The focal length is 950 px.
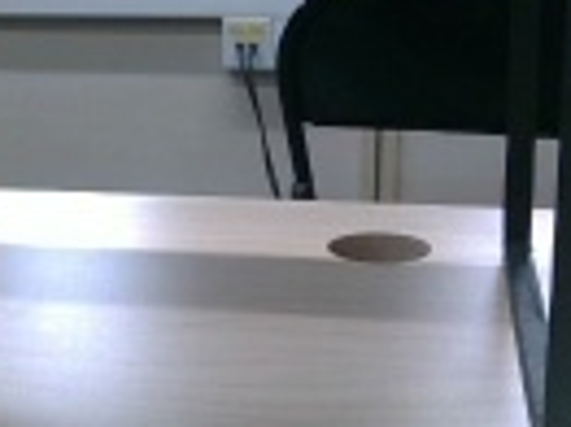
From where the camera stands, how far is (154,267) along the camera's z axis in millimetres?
428

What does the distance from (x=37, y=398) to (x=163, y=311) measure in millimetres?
84

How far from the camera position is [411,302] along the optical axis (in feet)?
1.241

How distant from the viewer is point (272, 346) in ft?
1.093

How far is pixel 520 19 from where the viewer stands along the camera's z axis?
1.269ft

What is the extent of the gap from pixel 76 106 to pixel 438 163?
1.971ft

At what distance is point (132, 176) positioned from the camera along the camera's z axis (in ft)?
5.167

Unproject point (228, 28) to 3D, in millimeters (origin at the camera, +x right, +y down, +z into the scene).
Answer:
(-87, -286, 1492)

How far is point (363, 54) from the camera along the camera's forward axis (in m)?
0.920

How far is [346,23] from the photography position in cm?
91.4

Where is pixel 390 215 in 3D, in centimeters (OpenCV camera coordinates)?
(5.8, 0.2, 52.3)

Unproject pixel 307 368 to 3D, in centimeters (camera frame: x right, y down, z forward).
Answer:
(0.7, 5.2, 31.5)

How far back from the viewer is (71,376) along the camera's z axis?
0.309 metres

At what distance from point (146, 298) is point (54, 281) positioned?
4.9 centimetres

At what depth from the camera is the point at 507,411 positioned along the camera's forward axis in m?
0.284
